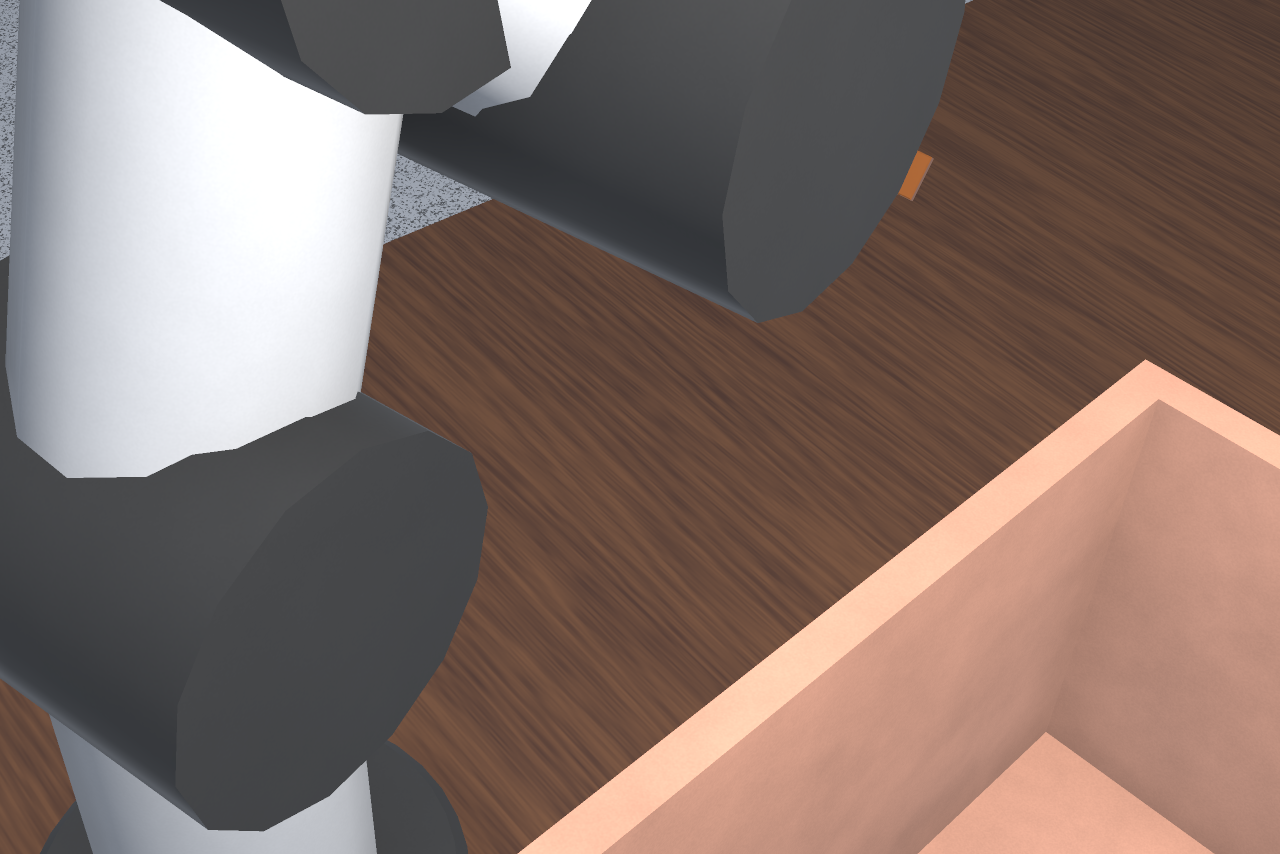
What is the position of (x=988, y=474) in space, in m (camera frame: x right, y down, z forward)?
(0.152, 0.021, 0.734)

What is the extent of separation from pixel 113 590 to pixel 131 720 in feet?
0.096

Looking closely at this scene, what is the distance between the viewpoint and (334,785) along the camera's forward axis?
0.427 meters

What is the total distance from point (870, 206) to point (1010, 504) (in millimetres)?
111

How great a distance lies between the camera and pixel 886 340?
0.799 metres

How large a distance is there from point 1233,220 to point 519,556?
0.443 meters

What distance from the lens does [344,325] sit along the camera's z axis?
0.376 meters

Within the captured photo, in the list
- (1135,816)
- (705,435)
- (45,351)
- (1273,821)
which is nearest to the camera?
(45,351)

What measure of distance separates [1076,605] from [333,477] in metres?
0.299

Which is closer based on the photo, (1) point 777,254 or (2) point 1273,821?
(1) point 777,254

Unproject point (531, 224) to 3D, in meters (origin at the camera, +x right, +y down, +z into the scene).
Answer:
(-0.055, -0.103, 0.855)

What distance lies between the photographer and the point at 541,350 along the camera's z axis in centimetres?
78.2

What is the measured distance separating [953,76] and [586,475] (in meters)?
0.399

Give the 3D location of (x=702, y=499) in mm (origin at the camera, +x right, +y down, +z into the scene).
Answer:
(27, 31, 715)

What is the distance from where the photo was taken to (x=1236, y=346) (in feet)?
2.647

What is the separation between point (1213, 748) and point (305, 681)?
327 millimetres

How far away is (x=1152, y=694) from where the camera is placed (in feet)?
1.895

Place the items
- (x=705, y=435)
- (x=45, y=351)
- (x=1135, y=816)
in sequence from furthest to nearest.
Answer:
1. (x=705, y=435)
2. (x=1135, y=816)
3. (x=45, y=351)

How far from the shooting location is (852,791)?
19.62 inches

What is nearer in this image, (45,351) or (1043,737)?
(45,351)

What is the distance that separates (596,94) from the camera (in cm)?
35.2

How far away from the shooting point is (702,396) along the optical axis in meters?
0.763
